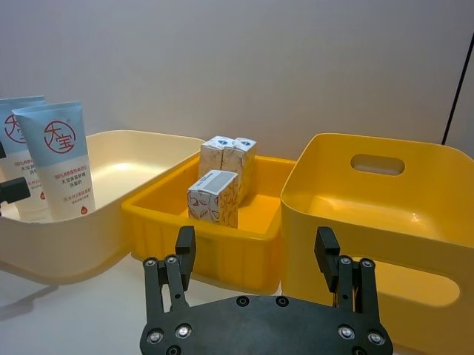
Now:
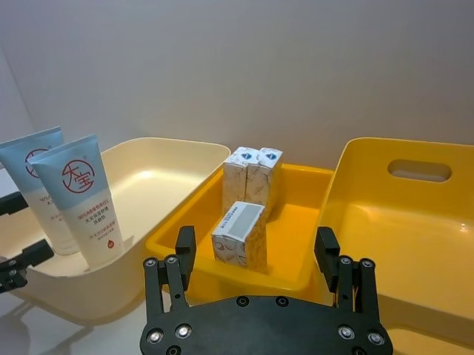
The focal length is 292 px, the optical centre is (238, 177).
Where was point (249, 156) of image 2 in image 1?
[225, 142]
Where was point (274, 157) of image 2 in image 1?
[248, 144]
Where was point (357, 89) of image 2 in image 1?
[324, 88]
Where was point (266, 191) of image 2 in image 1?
[239, 173]
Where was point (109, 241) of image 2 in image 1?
[83, 207]
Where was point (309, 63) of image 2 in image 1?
[283, 64]
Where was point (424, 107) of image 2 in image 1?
[380, 107]
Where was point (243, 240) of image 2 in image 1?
[216, 194]
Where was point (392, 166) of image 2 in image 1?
[354, 161]
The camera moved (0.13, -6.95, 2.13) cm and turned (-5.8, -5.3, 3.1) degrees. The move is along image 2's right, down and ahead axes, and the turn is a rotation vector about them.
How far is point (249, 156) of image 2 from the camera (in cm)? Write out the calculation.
In image 1: (225, 142)
Lens distortion: small
With the camera's turn undone = (225, 142) rotated by (5.8, 5.3, -3.1) degrees = (249, 112)
Disparity in y = 112 - 156 = -44 px
Pixels from centre = 112 - 177 = -65 px
Depth = (focal length * move down - pixels from centre * move ahead) / disparity = (292 * (-6.95) - (-65) * 2.13) / (-44) = (-2029.4 - (-138.45)) / (-44) = -1890.95 / (-44) = 43.0 cm
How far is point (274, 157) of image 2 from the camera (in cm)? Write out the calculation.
In image 1: (248, 144)
Lens distortion: small
With the camera's turn undone = (248, 144) rotated by (5.8, 5.3, -3.1) degrees = (273, 112)
Disparity in y = 112 - 157 = -45 px
Pixels from centre = 112 - 177 = -65 px
Depth = (focal length * move down - pixels from centre * move ahead) / disparity = (292 * (-6.95) - (-65) * 2.13) / (-45) = (-2029.4 - (-138.45)) / (-45) = -1890.95 / (-45) = 42.0 cm
